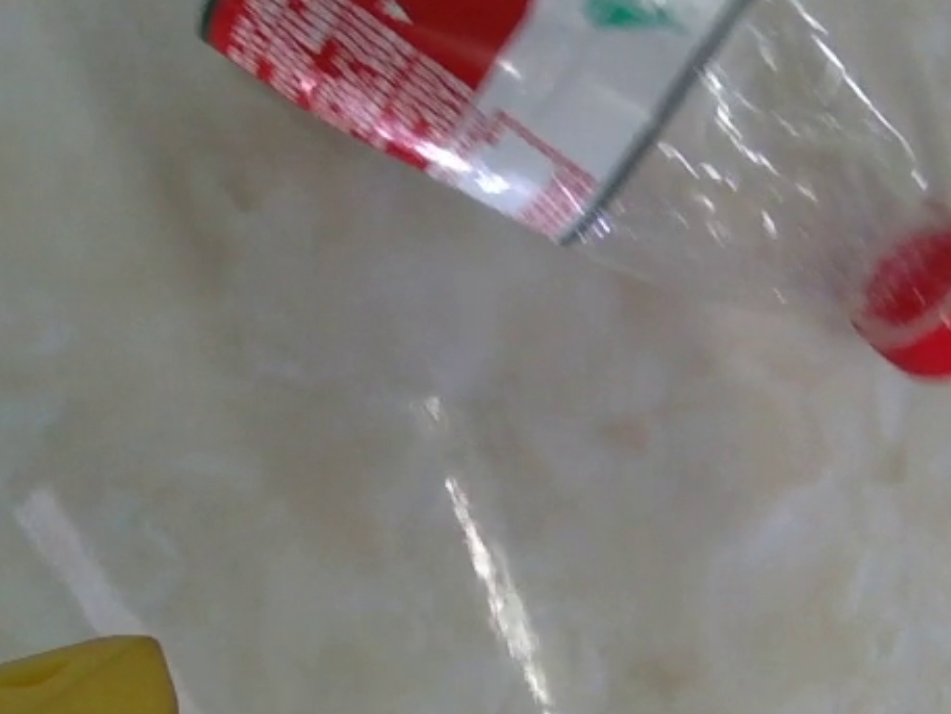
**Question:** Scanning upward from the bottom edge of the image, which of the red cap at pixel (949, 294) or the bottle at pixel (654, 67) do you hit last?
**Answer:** the bottle

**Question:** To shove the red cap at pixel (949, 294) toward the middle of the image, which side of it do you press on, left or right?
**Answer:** right

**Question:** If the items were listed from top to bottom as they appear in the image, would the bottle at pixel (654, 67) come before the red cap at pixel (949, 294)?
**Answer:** yes

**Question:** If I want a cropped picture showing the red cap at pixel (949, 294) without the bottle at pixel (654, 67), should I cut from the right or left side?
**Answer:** left

